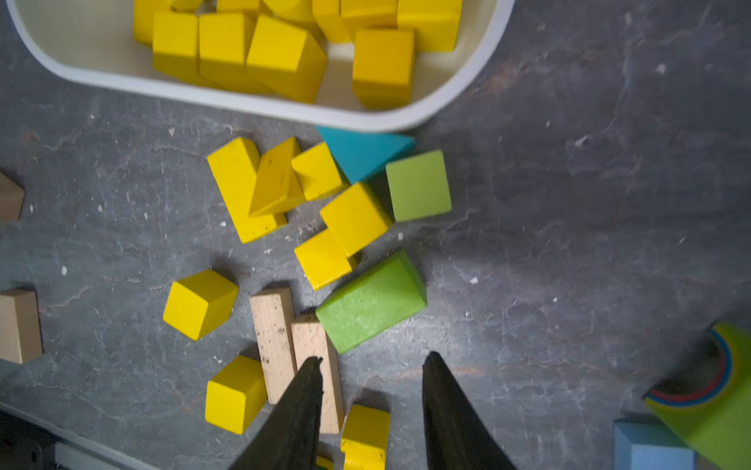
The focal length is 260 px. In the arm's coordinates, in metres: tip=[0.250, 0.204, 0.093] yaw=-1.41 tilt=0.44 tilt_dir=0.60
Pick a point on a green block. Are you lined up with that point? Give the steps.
Green block: at (387, 294)
Spot straight below the gripper: (389, 316)
Gap right in the picture ≈ -0.001 m
Gap up in the picture ≈ 0.011 m
Picture right, in the arm's axes = (cos(yaw), sin(yaw)) = (cos(-1.41), sin(-1.41)) = (0.160, -0.987)
Picture up, in the arm's axes = (-sin(yaw), cos(yaw)) = (0.987, 0.160)
Move = gap right × picture right + gap up × picture up = -0.001 × (0.160, -0.987) + 0.011 × (0.987, 0.160) = (0.011, 0.003) m
New position = tip + move = (0.250, 0.204) + (0.011, 0.003) = (0.261, 0.207) m
Distance to move = √(0.011² + 0.003²) = 0.011 m
Lined up (within 0.02 m)? 0.011 < 0.02, so yes
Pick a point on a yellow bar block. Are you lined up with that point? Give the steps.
Yellow bar block: at (288, 59)
Spot straight below the gripper: (389, 316)
Gap right in the picture ≈ -0.055 m
Gap up in the picture ≈ 0.131 m
Picture right, in the arm's axes = (cos(yaw), sin(yaw)) = (cos(-1.41), sin(-1.41)) = (0.160, -0.987)
Picture up, in the arm's axes = (-sin(yaw), cos(yaw)) = (0.987, 0.160)
Move = gap right × picture right + gap up × picture up = -0.055 × (0.160, -0.987) + 0.131 × (0.987, 0.160) = (0.120, 0.075) m
New position = tip + move = (0.250, 0.204) + (0.120, 0.075) = (0.370, 0.279) m
Distance to move = √(0.120² + 0.075²) = 0.142 m
Lined up (within 0.02 m)? 0.142 ≥ 0.02, so no
